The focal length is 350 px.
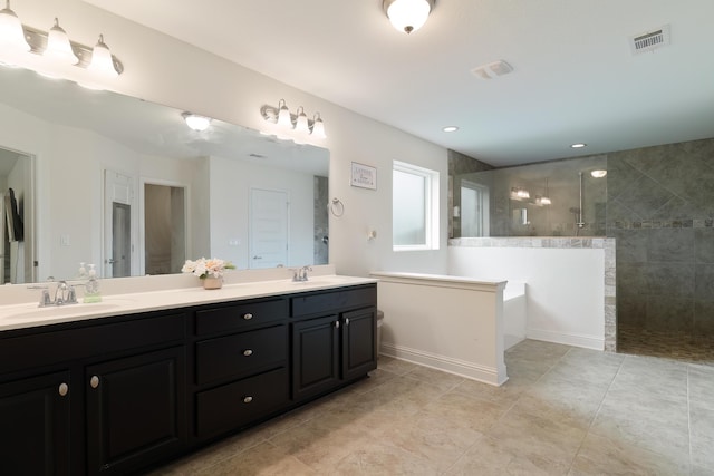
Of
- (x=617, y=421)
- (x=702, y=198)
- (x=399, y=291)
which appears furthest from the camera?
(x=702, y=198)

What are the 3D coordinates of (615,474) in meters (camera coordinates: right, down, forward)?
(1.22, 1.12, 1.63)

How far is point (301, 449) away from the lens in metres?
1.82

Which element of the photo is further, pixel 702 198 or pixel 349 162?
pixel 702 198

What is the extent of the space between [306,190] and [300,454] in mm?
1901

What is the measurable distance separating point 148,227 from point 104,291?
43 cm

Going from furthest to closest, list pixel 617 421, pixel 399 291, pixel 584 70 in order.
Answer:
1. pixel 399 291
2. pixel 584 70
3. pixel 617 421

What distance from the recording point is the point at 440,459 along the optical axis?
1.75 meters

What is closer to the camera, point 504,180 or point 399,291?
point 399,291

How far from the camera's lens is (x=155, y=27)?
80.0 inches

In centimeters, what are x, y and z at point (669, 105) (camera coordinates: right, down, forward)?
(281, -119, 311)

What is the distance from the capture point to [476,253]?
446cm

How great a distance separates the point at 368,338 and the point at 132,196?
6.10 ft

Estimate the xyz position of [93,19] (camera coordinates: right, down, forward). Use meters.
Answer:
(-1.41, -1.17, 1.85)

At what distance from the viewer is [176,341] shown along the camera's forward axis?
1.67m

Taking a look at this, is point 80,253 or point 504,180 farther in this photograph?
point 504,180

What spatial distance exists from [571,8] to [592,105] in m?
1.63

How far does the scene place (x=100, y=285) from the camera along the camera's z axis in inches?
74.0

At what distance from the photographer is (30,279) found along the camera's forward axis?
5.56 feet

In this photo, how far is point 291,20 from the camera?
6.43 feet

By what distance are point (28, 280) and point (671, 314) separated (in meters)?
6.26

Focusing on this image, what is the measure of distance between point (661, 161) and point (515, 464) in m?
4.64

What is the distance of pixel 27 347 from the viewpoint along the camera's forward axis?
4.28 feet
